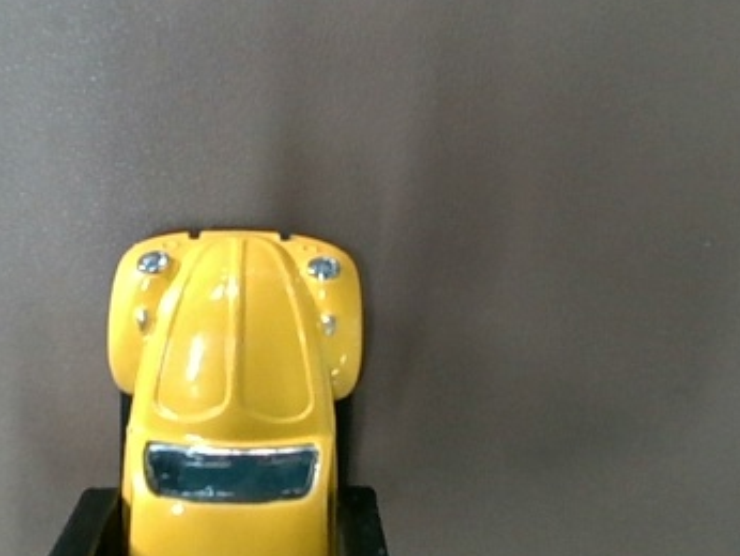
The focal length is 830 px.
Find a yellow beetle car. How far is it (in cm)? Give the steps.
Pixel: (236, 326)
Edge pixels: (122, 476), (336, 476)
Apparent size = 336 - 122 = 214 px
True size ≈ 3.6 cm
Depth = focal length · true size / apparent size = 830 · 3.6 / 214 = 14.0 cm
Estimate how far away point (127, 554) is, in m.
0.137
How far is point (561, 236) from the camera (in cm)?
16.9
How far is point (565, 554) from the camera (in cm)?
17.8
